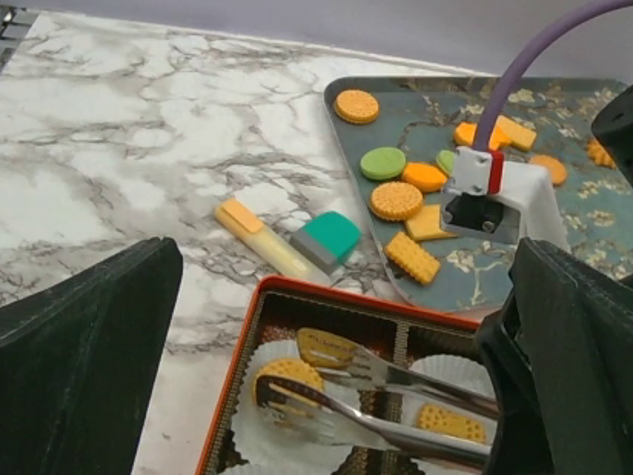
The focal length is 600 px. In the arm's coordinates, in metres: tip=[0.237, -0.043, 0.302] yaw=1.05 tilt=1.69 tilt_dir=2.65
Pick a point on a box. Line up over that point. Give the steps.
Box: at (217, 418)
Going straight down, the gripper lands: below the image
Offset right in the image ≈ -0.032 m
Offset up in the image ≈ 0.066 m
Image right, in the arm's axes = (cos(yaw), sin(yaw)) = (cos(1.05), sin(1.05)) = (0.498, 0.867)
Image up, in the arm's axes = (-sin(yaw), cos(yaw)) = (-0.867, 0.498)
Move = offset right * image right + offset up * image up = -0.032 * (0.498, 0.867) + 0.066 * (-0.867, 0.498) = (-0.073, 0.005) m
Target = tip + move = (0.237, -0.043) + (-0.073, 0.005) = (0.164, -0.038) m
Distance to move = sqrt((-0.073)^2 + 0.005^2) = 0.073 m
Lined up to begin with (within 0.02 m)? 0.073 >= 0.02, so no
